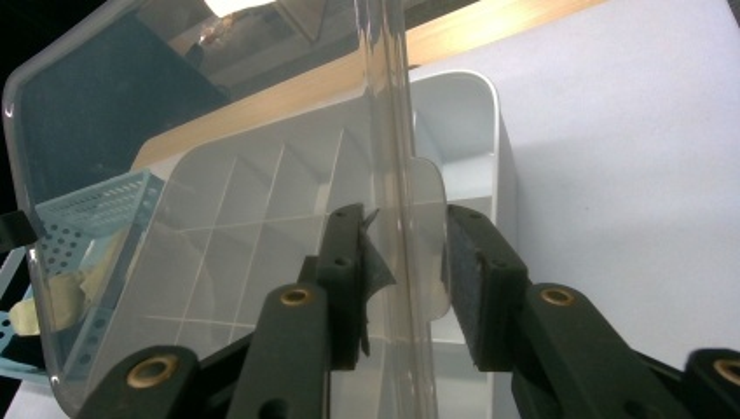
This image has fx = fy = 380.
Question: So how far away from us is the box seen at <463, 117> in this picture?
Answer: Somewhere near 9.9 inches.

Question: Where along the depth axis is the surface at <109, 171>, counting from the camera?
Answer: Close to 9.3 inches.

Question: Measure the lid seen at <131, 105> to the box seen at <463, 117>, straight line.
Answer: It's about 7.9 inches.

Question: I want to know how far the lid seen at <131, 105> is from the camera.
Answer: It's roughly 8.5 inches from the lens.

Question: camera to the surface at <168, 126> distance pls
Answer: About 8.4 inches.

